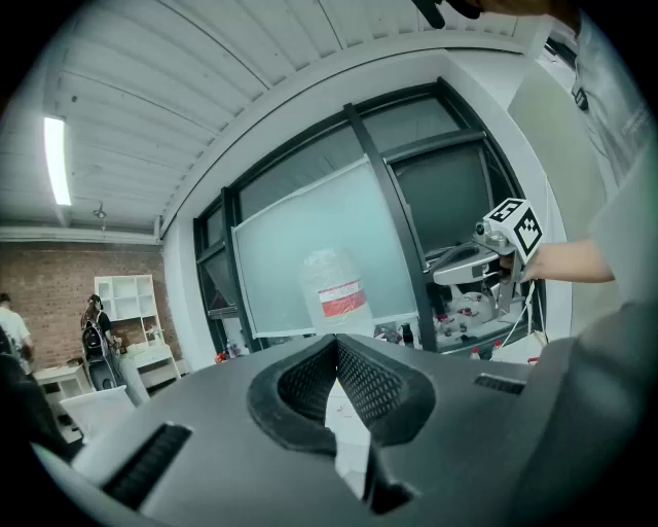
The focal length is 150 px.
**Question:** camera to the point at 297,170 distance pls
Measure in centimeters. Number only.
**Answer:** 143

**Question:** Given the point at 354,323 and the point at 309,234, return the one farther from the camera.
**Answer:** point at 309,234

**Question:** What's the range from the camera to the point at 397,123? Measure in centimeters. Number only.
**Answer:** 105

